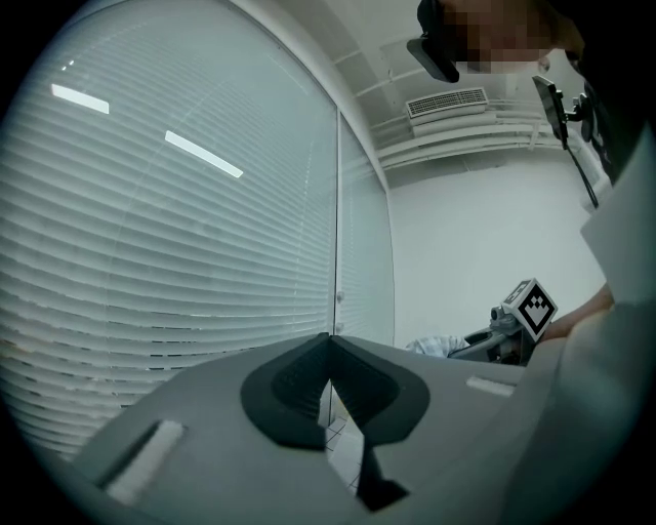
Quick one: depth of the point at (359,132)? 1.082m
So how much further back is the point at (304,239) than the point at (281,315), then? 0.103m
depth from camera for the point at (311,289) 0.452m
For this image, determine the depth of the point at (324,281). 0.512m
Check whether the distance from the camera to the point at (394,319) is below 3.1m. yep
